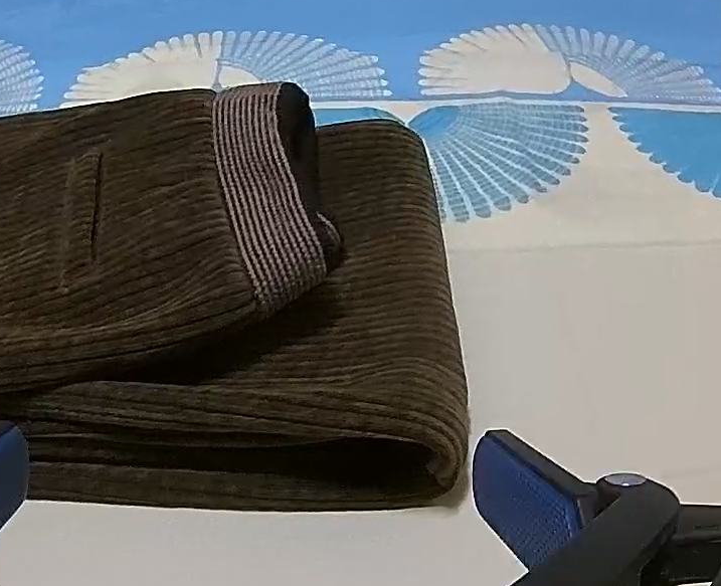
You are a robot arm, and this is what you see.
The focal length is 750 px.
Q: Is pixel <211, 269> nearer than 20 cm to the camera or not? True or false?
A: false
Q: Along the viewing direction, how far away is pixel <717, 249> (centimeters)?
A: 43.4 cm
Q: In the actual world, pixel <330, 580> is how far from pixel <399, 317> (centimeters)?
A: 12.4 cm
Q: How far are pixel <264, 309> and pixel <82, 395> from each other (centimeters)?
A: 8.7 cm
